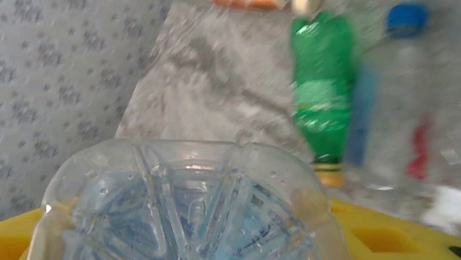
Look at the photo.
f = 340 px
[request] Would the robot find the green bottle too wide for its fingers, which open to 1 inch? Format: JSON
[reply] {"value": true}
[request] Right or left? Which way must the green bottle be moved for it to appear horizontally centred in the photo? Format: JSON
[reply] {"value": "left"}
